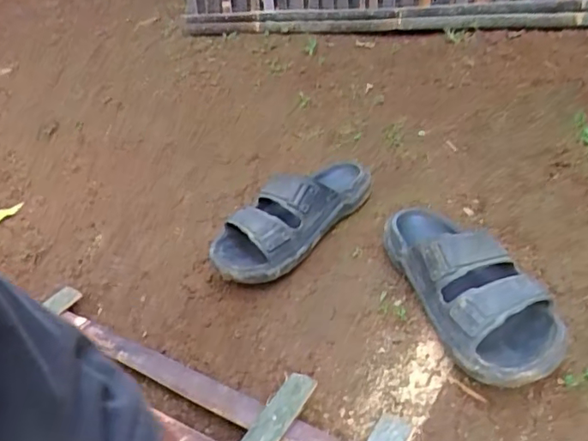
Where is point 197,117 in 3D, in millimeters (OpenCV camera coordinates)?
(-210, -225, 1223)

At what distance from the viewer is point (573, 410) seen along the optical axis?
0.503m

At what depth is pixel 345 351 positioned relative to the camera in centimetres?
59.1

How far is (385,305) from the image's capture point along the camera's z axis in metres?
0.641

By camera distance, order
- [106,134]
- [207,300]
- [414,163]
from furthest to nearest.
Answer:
1. [106,134]
2. [414,163]
3. [207,300]

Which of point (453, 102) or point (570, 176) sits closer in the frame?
point (570, 176)

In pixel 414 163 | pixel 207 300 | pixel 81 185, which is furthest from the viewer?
pixel 81 185

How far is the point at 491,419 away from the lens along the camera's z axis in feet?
1.668

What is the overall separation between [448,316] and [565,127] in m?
0.550

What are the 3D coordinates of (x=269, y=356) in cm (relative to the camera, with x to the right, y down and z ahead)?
(-2.6, 14.5, 59.9)

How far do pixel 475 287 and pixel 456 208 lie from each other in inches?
10.10

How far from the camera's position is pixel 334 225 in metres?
0.757

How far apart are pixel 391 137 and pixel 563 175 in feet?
0.930

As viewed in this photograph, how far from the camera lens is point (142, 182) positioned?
101.5cm

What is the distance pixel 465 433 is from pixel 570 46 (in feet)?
3.135

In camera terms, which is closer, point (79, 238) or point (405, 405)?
point (405, 405)

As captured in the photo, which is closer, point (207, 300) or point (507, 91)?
point (207, 300)

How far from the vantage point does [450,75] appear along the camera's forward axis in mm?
1132

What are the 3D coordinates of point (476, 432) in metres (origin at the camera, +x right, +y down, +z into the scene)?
(0.162, 0.189, 0.498)

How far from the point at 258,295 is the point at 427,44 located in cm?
95.4

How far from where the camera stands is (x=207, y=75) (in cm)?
136.4

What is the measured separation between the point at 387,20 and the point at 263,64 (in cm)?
32.9
